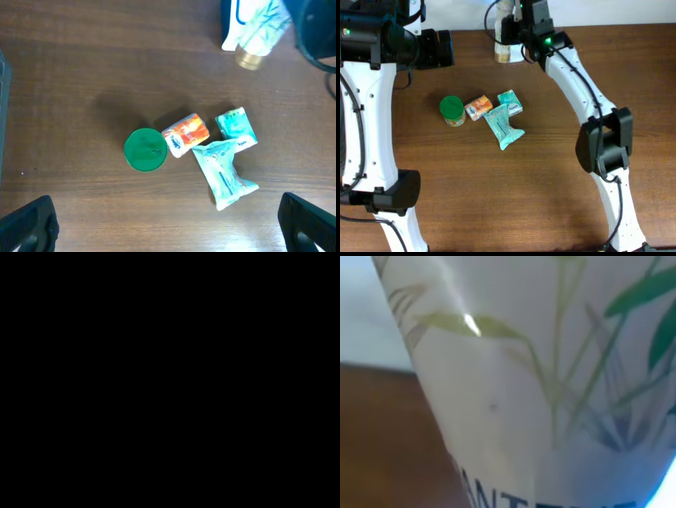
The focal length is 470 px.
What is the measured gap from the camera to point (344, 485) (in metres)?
0.367

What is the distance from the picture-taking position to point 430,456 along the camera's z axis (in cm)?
34.9

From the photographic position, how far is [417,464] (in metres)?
0.351

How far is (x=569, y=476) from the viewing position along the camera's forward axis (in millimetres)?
65

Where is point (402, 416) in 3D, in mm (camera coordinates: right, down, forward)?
(-83, 28, 381)

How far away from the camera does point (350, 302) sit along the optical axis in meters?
0.339

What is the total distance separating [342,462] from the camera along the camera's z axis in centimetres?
38.1

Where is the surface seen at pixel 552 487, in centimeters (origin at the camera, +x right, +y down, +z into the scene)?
(0.6, 1.5, 6.5)

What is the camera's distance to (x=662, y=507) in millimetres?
192

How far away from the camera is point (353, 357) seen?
0.434 metres

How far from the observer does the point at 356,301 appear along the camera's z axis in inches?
13.11
